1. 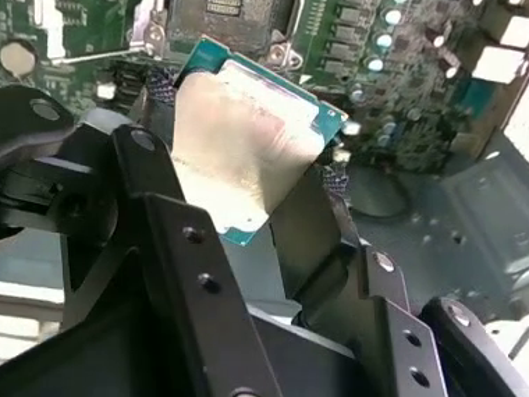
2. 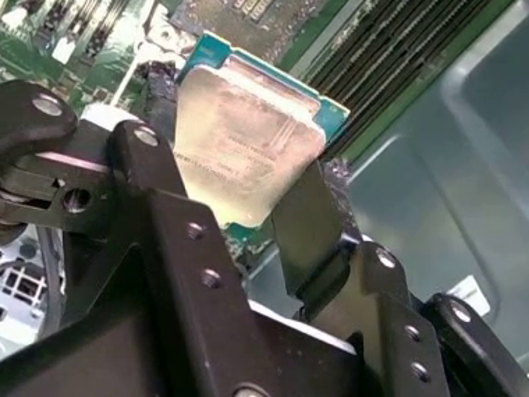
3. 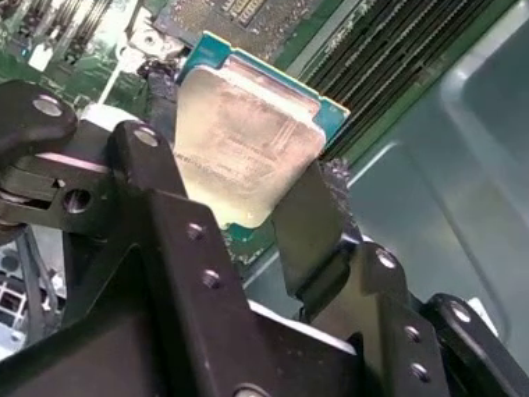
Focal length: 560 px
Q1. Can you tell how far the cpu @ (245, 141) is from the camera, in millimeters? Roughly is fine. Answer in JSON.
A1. {"estimate_mm": 148}

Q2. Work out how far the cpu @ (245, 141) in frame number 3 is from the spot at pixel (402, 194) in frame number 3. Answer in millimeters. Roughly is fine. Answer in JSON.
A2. {"estimate_mm": 110}

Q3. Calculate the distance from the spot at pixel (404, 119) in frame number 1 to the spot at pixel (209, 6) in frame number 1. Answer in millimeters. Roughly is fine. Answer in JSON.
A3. {"estimate_mm": 141}

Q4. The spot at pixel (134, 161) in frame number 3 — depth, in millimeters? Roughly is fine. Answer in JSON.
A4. {"estimate_mm": 99}

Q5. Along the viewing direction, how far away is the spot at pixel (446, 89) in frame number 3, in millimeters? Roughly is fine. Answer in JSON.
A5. {"estimate_mm": 247}

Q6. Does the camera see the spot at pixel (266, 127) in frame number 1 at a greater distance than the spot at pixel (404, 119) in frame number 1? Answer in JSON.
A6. {"estimate": false}

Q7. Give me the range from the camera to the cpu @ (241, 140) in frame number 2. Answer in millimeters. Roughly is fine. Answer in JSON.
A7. {"estimate_mm": 147}

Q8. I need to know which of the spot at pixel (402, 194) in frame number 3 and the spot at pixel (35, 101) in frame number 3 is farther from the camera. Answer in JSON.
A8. {"estimate": "spot at pixel (402, 194) in frame number 3"}

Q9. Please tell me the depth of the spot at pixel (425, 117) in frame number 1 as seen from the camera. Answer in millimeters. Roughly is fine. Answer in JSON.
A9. {"estimate_mm": 357}

